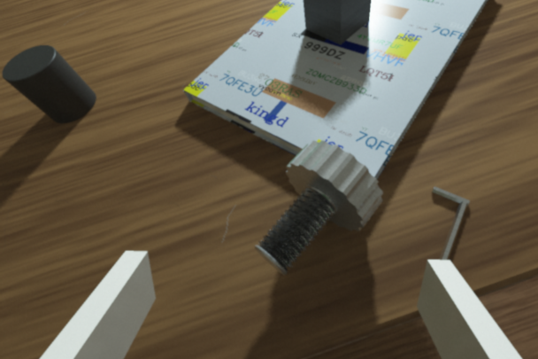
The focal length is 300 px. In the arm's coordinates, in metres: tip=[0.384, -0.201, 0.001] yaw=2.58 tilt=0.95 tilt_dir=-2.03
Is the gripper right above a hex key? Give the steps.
Hex key: at (455, 222)
Spot straight below the gripper: (302, 302)
Gap right in the picture ≈ 0.064 m
Gap up in the picture ≈ 0.031 m
Picture right, in the arm's axes = (cos(yaw), sin(yaw)) = (cos(2.58), sin(2.58)) = (-0.846, 0.533)
Picture up, in the arm's axes = (-sin(yaw), cos(yaw)) = (-0.533, -0.846)
Move = gap right × picture right + gap up × picture up = 0.064 × (-0.846, 0.533) + 0.031 × (-0.533, -0.846) = (-0.071, 0.008) m
Goal = tip + move = (0.384, -0.201) + (-0.071, 0.008) = (0.313, -0.193) m
Length of the move = √((-0.071)² + 0.008²) = 0.071 m
Lined up (within 0.02 m)? 0.071 ≥ 0.02, so no
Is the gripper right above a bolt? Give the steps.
Bolt: at (320, 199)
Spot straight below the gripper: (302, 302)
Gap right in the picture ≈ 0.009 m
Gap up in the picture ≈ 0.033 m
Picture right, in the arm's axes = (cos(yaw), sin(yaw)) = (cos(2.58), sin(2.58)) = (-0.846, 0.533)
Picture up, in the arm's axes = (-sin(yaw), cos(yaw)) = (-0.533, -0.846)
Move = gap right × picture right + gap up × picture up = 0.009 × (-0.846, 0.533) + 0.033 × (-0.533, -0.846) = (-0.025, -0.023) m
Goal = tip + move = (0.384, -0.201) + (-0.025, -0.023) = (0.359, -0.224) m
Length of the move = √((-0.025)² + (-0.023)²) = 0.034 m
Lined up (within 0.02 m)? 0.034 ≥ 0.02, so no
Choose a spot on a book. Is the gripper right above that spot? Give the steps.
Book: at (355, 75)
Spot straight below the gripper: (302, 302)
Gap right in the picture ≈ 0.031 m
Gap up in the picture ≈ 0.115 m
Picture right, in the arm's axes = (cos(yaw), sin(yaw)) = (cos(2.58), sin(2.58)) = (-0.846, 0.533)
Picture up, in the arm's axes = (-sin(yaw), cos(yaw)) = (-0.533, -0.846)
Move = gap right × picture right + gap up × picture up = 0.031 × (-0.846, 0.533) + 0.115 × (-0.533, -0.846) = (-0.088, -0.081) m
Goal = tip + move = (0.384, -0.201) + (-0.088, -0.081) = (0.296, -0.282) m
Length of the move = √((-0.088)² + (-0.081)²) = 0.120 m
Lined up (within 0.02 m)? 0.120 ≥ 0.02, so no
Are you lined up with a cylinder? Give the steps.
Cylinder: at (49, 83)
Spot straight below the gripper: (302, 302)
Gap right in the picture ≈ -0.143 m
Gap up in the picture ≈ 0.111 m
Picture right, in the arm's axes = (cos(yaw), sin(yaw)) = (cos(2.58), sin(2.58)) = (-0.846, 0.533)
Picture up, in the arm's axes = (-sin(yaw), cos(yaw)) = (-0.533, -0.846)
Move = gap right × picture right + gap up × picture up = -0.143 × (-0.846, 0.533) + 0.111 × (-0.533, -0.846) = (0.062, -0.170) m
Goal = tip + move = (0.384, -0.201) + (0.062, -0.170) = (0.446, -0.371) m
Length of the move = √(0.062² + (-0.170)²) = 0.181 m
Lined up (within 0.02 m)? 0.181 ≥ 0.02, so no
